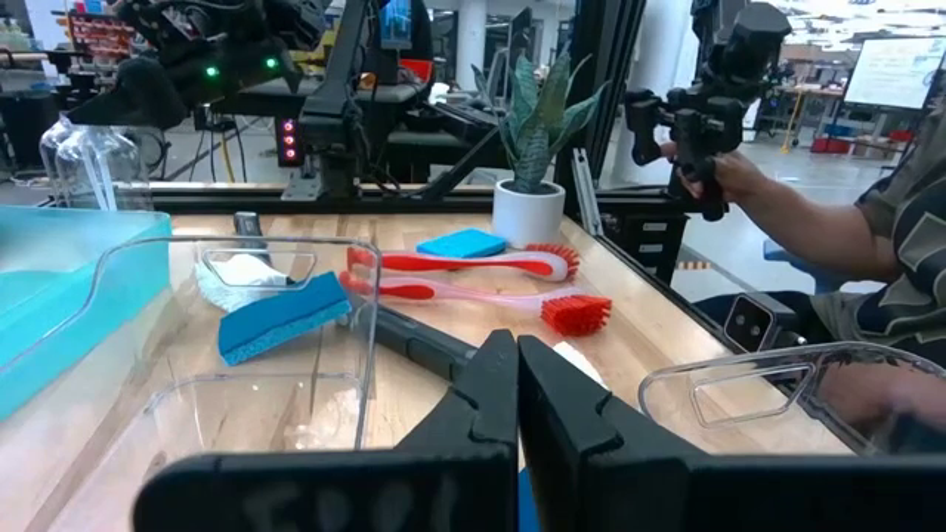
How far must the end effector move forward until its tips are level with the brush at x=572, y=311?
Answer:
311 millimetres
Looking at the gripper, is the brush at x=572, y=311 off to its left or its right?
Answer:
right
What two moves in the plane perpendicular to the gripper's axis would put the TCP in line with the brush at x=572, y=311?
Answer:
right 78 millimetres, down 131 millimetres
